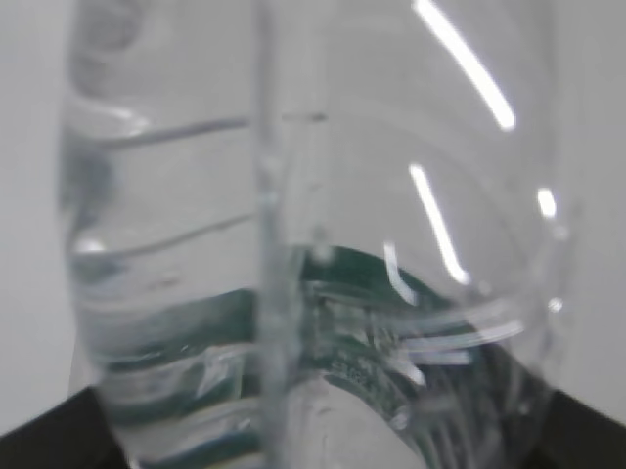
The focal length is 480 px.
The distance from the camera to point (76, 362) minus the distance to point (390, 89) comes out to 0.07 m.
Relative to the camera, point (4, 261) sits at a depth of 0.34 m.
The straight-line distance between point (396, 74) and point (4, 261) is 0.32 m.
Straight-line distance, point (16, 305) to point (430, 91): 0.35 m.
The distance between the lens and point (396, 74) is 0.37 m.
The camera sees point (16, 305) at a depth of 0.36 m.
